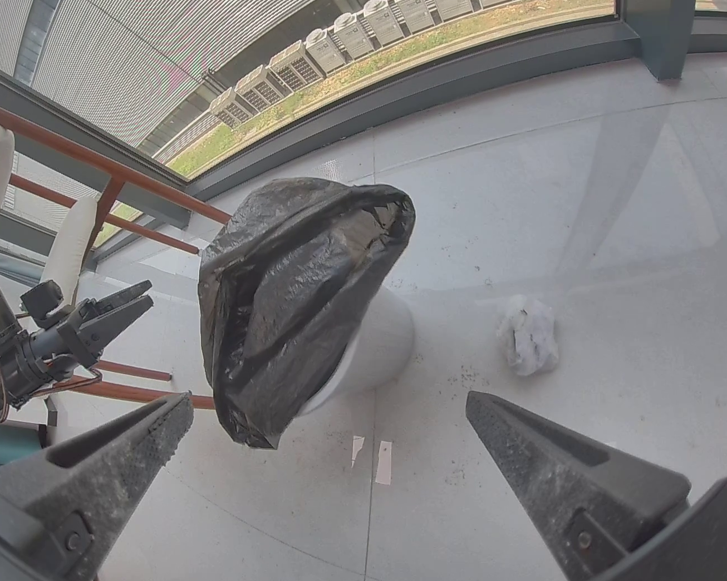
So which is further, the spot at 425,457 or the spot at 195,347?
The spot at 195,347.

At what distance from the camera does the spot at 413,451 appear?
438 millimetres.

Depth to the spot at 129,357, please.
975 millimetres.

